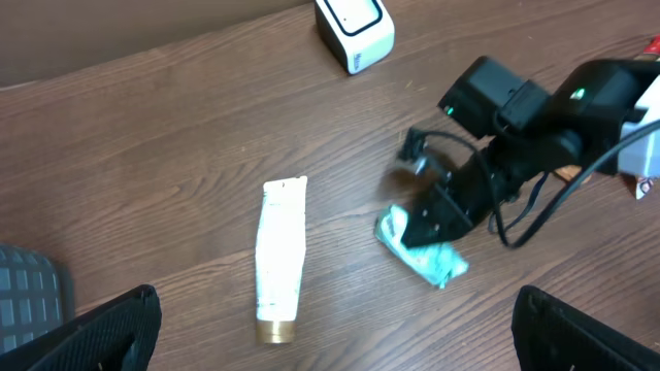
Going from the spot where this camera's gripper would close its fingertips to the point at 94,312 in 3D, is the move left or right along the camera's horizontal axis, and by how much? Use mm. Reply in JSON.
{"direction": "left", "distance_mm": 53}

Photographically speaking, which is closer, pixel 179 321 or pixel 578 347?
pixel 578 347

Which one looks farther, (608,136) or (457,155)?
(457,155)

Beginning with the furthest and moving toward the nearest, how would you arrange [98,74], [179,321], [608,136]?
[98,74]
[179,321]
[608,136]

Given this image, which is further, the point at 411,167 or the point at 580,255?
the point at 580,255

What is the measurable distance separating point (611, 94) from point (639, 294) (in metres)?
0.37

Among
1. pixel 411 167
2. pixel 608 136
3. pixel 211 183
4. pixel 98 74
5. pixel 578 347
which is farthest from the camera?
pixel 98 74

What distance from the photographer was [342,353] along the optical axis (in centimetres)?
43.6

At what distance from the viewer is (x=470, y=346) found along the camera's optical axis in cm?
43.6

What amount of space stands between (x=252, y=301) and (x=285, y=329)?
0.234 feet

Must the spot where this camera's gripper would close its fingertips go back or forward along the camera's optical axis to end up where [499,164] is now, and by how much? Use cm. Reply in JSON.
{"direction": "forward", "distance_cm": 24.3}

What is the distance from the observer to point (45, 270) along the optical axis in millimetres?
417

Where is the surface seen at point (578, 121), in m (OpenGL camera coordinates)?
(0.186, 0.049, -0.250)

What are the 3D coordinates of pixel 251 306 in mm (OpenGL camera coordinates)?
(-109, -163, -453)

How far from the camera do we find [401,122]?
1.731 feet

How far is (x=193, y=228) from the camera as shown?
48.3cm

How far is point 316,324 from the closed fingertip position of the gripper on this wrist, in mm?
382

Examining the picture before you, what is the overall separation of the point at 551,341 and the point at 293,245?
1.276 ft

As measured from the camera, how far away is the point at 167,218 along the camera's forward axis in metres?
0.49

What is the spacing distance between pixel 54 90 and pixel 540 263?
0.81m

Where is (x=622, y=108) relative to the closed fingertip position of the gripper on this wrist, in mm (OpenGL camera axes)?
(204, 88, -136)

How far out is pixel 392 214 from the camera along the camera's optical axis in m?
0.44

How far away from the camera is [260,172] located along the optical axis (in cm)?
50.6

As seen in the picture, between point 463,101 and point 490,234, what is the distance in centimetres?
23.1

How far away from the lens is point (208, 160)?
1.682 ft

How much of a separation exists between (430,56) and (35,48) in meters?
0.63

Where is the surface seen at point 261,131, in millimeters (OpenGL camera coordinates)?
(-110, 87, -525)
